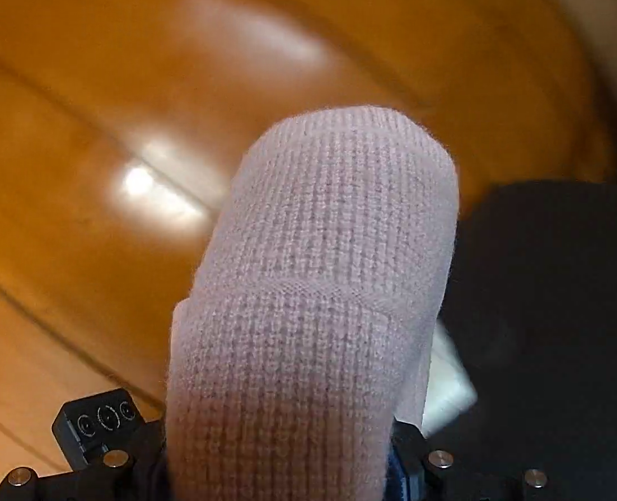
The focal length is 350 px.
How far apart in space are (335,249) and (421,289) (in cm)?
3.0

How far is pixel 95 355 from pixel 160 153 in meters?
0.397

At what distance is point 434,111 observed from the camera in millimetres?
549

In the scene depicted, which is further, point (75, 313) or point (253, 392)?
point (75, 313)

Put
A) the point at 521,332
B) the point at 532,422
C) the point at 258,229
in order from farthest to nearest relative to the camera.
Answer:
the point at 521,332
the point at 532,422
the point at 258,229

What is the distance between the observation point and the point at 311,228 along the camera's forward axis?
94 mm

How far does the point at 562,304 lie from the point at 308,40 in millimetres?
523

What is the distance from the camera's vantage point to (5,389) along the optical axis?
50.3cm

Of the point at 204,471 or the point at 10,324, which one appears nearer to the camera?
the point at 204,471

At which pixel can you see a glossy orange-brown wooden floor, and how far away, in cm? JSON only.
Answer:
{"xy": [71, 176], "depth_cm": 47.7}

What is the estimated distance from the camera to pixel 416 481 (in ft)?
0.232

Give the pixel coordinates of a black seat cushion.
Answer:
[592, 355]

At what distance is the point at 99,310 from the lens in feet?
1.740

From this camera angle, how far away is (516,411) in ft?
0.902

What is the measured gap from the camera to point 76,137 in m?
0.466

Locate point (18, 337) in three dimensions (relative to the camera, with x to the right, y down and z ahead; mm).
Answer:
(-585, 156, 496)

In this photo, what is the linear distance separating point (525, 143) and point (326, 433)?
0.752m

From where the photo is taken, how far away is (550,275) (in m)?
0.344

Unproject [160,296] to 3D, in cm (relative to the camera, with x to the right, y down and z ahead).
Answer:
(-25.5, 7.5, 55.1)
